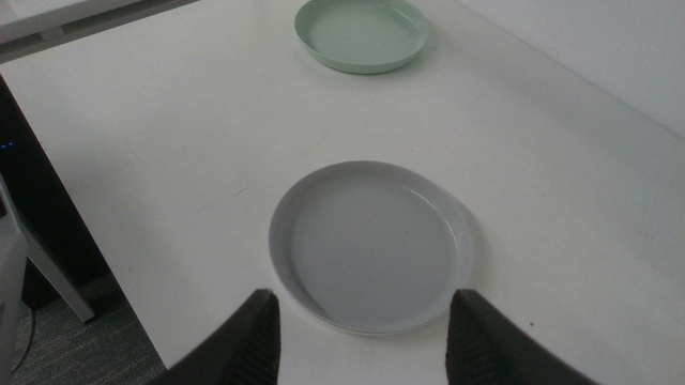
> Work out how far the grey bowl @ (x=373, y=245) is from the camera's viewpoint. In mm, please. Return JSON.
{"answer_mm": 457}
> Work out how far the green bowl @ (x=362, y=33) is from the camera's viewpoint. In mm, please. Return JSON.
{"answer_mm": 662}
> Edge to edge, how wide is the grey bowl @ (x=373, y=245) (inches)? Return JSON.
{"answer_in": 7.4}
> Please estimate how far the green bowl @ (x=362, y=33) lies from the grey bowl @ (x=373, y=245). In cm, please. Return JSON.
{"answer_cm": 33.6}
